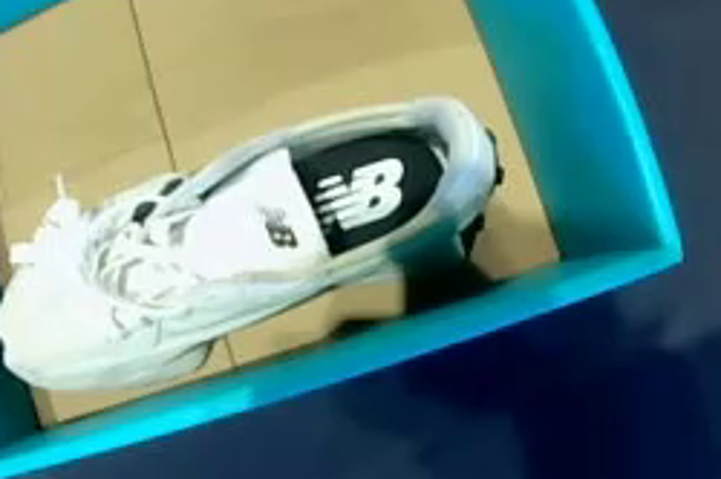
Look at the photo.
In the real world, how wide is the white tongue at (258,226)? A rough figure will do. Say it as you would aloud.
Forty-five millimetres.
What is the depth value of the shoe at (122,295)? A rough figure will do. Say it as you would aloud.
Two hundred seventy-five millimetres.
Depth reading at the white tongue at (258,226)? A rough figure will do. Say it as you would aloud.
Two hundred sixty-three millimetres.
